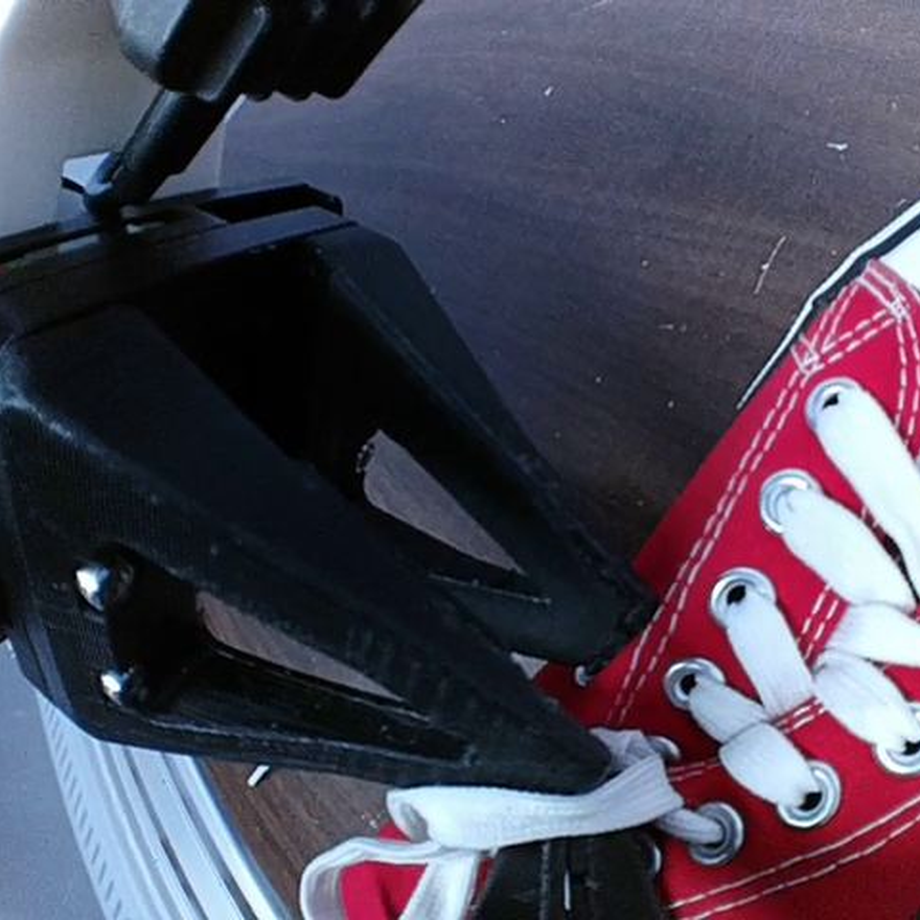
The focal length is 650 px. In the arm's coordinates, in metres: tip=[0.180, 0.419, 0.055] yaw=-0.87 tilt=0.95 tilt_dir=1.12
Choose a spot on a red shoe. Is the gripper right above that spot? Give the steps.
Red shoe: at (907, 560)
Spot straight below the gripper: (568, 804)
Offset right in the image ≈ 0.054 m
Offset up in the image ≈ 0.032 m
Image right, in the arm's axes = (cos(yaw), sin(yaw)) = (cos(-0.87), sin(-0.87)) = (0.645, -0.764)
Image up, in the arm's axes = (-sin(yaw), cos(yaw)) = (0.764, 0.645)
Move = offset right × image right + offset up × image up = 0.054 × (0.645, -0.764) + 0.032 × (0.764, 0.645) = (0.059, -0.021) m
Goal = tip + move = (0.180, 0.419) + (0.059, -0.021) = (0.239, 0.398) m
Distance to move = √(0.059² + (-0.021)²) = 0.063 m
Lined up (within 0.02 m)? 0.063 ≥ 0.02, so no
